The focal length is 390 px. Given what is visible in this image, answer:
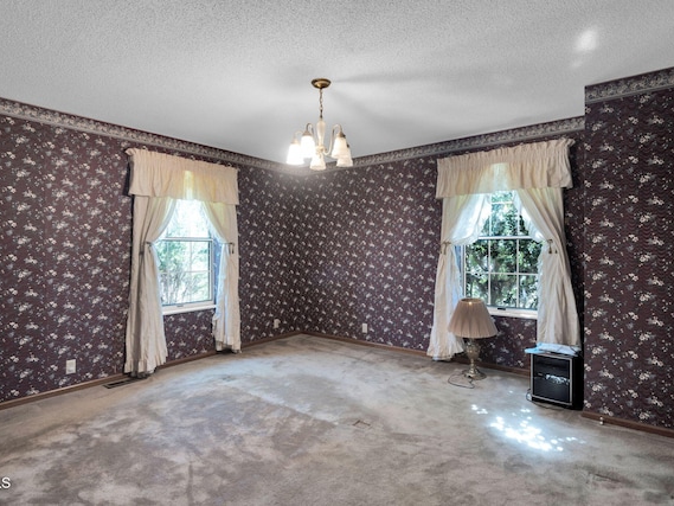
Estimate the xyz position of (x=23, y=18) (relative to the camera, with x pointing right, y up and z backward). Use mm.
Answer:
(-1693, 1264, -2083)

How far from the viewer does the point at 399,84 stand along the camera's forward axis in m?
3.00

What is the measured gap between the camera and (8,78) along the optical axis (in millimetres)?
2832

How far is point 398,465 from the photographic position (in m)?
2.47

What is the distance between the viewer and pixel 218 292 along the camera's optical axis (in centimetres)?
502

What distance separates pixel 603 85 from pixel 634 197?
88 centimetres

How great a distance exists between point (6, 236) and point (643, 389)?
5149mm

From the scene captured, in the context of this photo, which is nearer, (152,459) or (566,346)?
(152,459)

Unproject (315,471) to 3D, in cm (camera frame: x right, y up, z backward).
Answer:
(-13, -133, -240)

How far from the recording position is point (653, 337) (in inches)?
114

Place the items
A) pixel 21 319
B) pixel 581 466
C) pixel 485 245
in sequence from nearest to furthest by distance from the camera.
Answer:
pixel 581 466
pixel 21 319
pixel 485 245

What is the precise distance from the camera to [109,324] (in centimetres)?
396

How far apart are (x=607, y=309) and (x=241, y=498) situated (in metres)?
2.88

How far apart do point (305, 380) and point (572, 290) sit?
9.07 feet

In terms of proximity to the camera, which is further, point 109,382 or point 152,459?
point 109,382

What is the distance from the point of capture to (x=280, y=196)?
230 inches

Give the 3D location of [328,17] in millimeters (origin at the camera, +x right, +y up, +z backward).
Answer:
(-46, 1257, -2103)

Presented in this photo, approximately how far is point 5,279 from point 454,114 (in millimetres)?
4217

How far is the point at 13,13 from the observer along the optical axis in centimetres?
204

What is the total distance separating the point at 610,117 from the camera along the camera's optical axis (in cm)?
305

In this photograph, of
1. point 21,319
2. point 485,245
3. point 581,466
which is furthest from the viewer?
point 485,245

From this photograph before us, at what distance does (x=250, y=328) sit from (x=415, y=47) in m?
4.10

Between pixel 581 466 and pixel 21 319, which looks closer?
pixel 581 466
